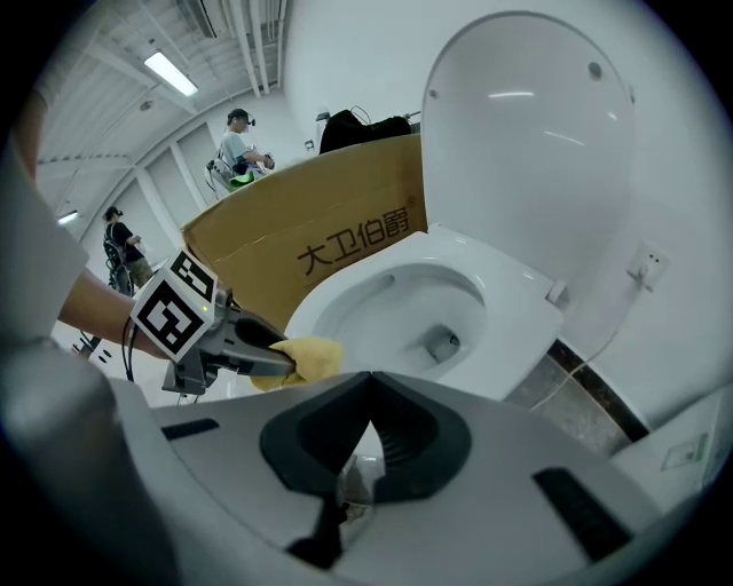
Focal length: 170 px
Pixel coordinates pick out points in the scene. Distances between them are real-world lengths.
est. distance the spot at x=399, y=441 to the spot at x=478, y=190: 36.4 cm
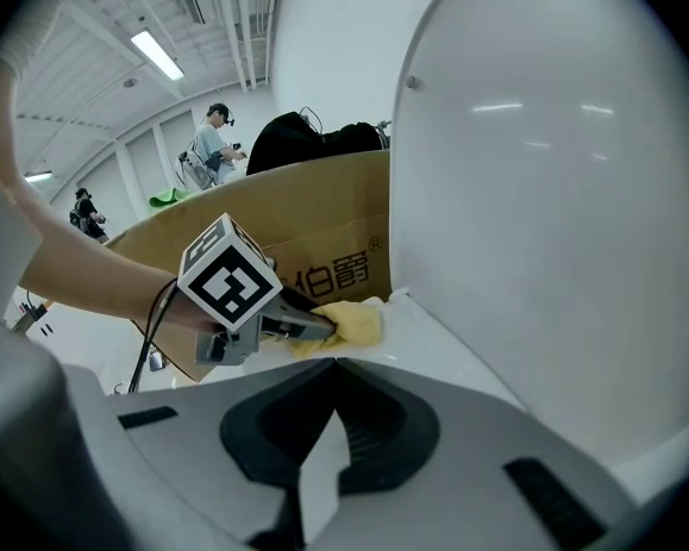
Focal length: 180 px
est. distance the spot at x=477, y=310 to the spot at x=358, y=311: 14.7 cm
